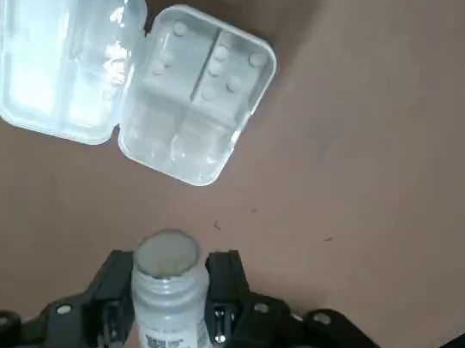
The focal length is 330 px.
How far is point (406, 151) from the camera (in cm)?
24.3
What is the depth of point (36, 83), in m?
0.208
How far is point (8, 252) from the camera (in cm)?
33.7
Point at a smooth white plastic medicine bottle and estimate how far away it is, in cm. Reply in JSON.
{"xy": [166, 300], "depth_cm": 11.0}
